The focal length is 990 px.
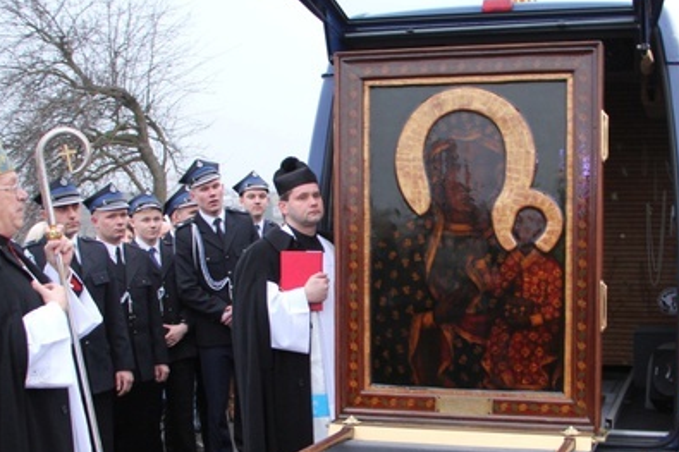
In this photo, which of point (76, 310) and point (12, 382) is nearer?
point (12, 382)

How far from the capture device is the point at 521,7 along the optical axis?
5.06 meters

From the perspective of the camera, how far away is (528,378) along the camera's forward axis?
4.31 m

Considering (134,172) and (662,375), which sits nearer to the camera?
(662,375)

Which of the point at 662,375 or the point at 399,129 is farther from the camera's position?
the point at 662,375

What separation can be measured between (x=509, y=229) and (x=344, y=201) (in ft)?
2.54

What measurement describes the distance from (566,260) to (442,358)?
72 centimetres

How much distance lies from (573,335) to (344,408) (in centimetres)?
112

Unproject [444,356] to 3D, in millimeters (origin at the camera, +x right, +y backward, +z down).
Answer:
(474, -4447, 590)

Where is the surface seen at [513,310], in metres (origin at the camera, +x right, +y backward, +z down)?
(0.76, -4.33, 0.37)

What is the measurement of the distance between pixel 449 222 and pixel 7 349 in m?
1.89

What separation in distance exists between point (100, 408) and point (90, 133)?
8.89 metres

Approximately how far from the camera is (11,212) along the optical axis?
3.90 metres

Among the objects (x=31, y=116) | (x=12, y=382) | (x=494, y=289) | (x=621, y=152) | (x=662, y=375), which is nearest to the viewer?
(x=12, y=382)

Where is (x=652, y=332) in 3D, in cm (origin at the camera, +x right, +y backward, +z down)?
(223, -691, 75)

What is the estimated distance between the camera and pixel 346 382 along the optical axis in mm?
4599

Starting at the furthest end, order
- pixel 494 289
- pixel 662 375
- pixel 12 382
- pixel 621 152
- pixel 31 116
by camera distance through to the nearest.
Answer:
pixel 31 116
pixel 621 152
pixel 662 375
pixel 494 289
pixel 12 382

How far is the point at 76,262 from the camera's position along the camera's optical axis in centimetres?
620

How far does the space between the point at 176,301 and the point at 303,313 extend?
252 cm

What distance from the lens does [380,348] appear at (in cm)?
455

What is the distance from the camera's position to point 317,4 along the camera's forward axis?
5041 millimetres

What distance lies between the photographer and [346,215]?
4.56 meters

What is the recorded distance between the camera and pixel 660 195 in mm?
7540
